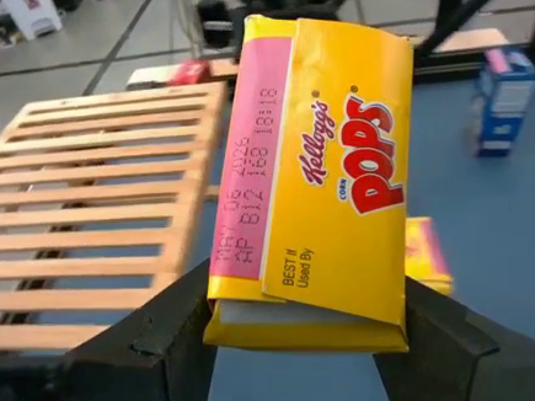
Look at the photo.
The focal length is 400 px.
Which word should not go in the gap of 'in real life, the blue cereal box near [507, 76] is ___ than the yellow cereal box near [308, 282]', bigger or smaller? smaller
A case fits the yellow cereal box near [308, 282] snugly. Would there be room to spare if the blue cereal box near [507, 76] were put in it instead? no
